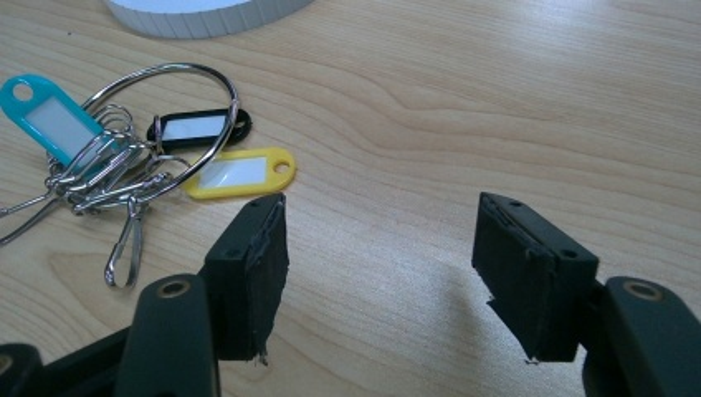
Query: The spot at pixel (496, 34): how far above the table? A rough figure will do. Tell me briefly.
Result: The spot at pixel (496, 34) is 0.00 m above the table.
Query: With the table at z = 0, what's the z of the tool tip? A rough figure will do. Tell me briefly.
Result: The fingertips are 0.02 m off the table.
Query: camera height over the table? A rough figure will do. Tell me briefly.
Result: The camera is 0.12 m above the table.
